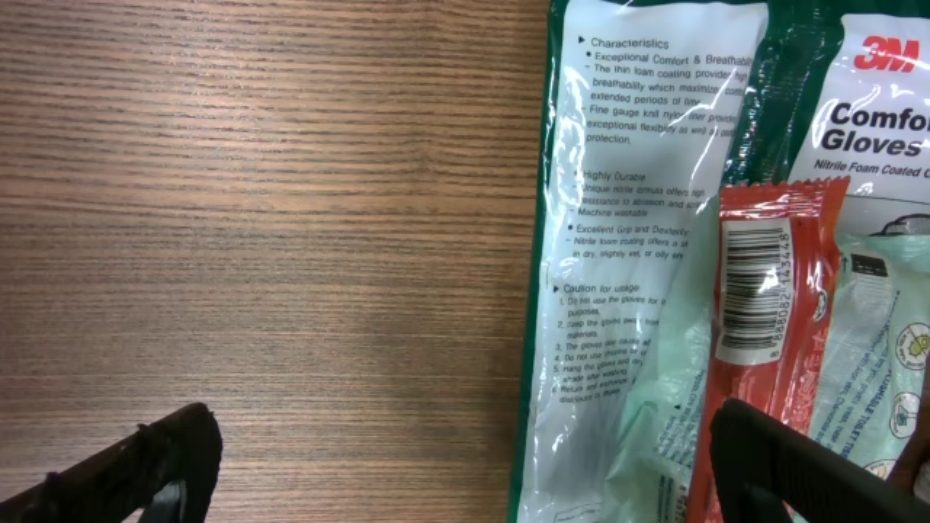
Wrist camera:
If the items were listed from top to bottom as they appear in the image, would the red packet @ x=778, y=320 come before the green glove pack @ x=640, y=218?
no
If this picture were projected onto a translucent screen, which side would the red packet @ x=778, y=320 be on for someone watching from behind it: left or right?
left
The red packet @ x=778, y=320 sits toward which compass direction, west or east, if this photo was taken with the camera level and looking north?
east
Suppose a toy car drives from the green glove pack @ x=640, y=218 straight to the photo's left side. Does it have to cross the middle of the photo?
yes
